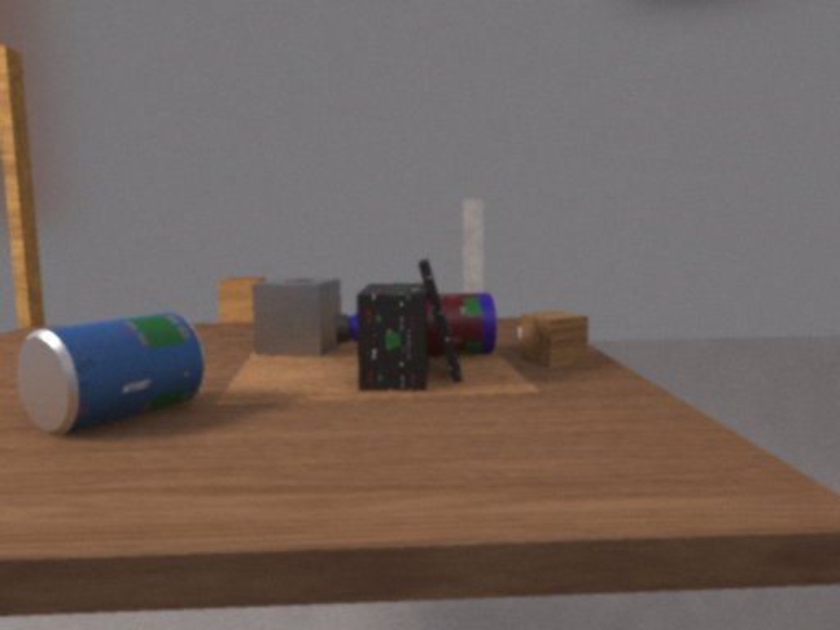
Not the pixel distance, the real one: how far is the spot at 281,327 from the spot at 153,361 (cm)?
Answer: 24.8
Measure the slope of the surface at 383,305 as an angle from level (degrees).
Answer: 90
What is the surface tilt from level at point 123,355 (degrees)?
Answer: 63
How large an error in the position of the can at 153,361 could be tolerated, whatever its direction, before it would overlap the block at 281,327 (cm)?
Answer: 17.8
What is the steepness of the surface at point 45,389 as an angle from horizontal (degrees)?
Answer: 90
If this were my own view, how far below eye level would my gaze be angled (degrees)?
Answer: 8
